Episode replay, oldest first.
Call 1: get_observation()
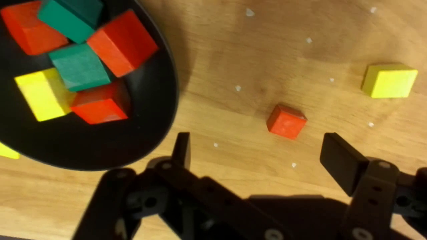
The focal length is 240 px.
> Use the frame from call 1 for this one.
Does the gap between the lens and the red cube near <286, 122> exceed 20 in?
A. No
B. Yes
A. No
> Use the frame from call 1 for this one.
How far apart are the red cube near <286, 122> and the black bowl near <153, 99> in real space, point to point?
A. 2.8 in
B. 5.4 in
B. 5.4 in
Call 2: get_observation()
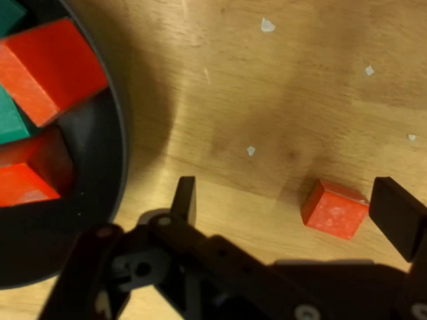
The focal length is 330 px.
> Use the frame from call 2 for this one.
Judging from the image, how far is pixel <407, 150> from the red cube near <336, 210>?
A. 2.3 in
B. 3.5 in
A. 2.3 in
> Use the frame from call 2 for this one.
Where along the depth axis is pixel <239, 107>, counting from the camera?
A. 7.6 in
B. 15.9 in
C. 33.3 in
A. 7.6 in
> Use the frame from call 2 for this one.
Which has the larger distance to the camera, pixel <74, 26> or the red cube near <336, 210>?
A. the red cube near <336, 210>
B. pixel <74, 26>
A. the red cube near <336, 210>
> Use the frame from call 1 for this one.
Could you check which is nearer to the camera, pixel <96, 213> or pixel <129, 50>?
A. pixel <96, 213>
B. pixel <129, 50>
A. pixel <96, 213>
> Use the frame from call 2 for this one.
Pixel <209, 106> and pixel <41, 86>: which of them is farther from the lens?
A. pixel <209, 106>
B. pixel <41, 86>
A. pixel <209, 106>
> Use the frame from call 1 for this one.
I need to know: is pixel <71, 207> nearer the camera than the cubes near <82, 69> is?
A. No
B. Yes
A. No
